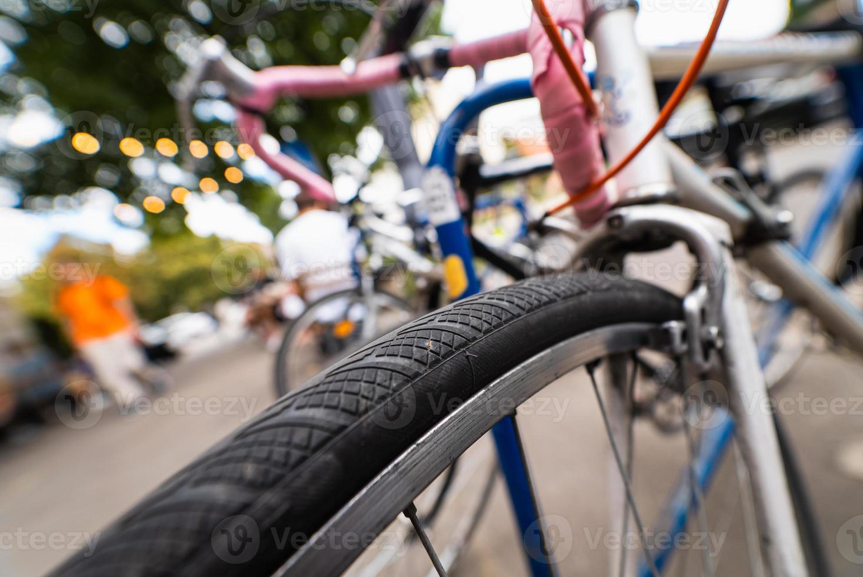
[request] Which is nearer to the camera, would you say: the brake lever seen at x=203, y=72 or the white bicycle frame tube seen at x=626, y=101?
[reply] white bicycle frame tube
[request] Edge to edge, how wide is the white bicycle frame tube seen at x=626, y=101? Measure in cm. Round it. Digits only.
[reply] 3
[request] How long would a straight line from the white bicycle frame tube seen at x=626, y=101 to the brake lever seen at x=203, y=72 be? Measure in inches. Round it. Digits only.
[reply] 14
